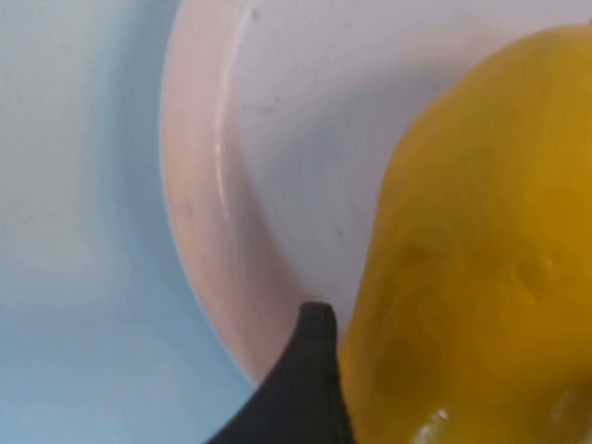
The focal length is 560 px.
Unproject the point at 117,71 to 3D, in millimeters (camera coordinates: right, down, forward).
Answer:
(-55, -50, 176)

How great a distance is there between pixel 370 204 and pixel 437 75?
41 mm

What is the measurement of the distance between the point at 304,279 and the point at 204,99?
0.202 feet

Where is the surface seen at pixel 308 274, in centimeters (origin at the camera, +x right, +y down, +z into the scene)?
(0.5, 1.4, 17.0)

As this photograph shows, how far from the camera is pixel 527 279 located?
90 mm

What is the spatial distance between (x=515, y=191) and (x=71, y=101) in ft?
0.467

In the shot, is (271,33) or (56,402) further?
(56,402)

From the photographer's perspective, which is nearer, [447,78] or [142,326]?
[447,78]

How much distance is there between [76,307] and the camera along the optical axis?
0.185 metres

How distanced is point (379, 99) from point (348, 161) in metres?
0.020

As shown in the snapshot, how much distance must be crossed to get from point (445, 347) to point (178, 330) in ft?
0.350

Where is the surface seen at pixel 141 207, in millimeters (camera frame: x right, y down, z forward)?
(-48, -7, 179)

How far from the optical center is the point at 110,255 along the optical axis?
0.182 meters

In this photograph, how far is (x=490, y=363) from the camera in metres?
0.091

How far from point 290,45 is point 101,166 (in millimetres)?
71

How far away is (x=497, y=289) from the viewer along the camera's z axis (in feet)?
0.299

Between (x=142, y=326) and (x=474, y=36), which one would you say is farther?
(x=142, y=326)

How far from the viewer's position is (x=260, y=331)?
0.164 metres

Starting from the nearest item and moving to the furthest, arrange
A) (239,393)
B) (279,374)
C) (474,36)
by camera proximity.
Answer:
(279,374) → (474,36) → (239,393)

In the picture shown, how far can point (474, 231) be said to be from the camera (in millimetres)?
95

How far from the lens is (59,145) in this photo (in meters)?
0.182

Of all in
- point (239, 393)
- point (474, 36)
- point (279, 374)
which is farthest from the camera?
point (239, 393)

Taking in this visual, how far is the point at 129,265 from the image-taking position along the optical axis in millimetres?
181
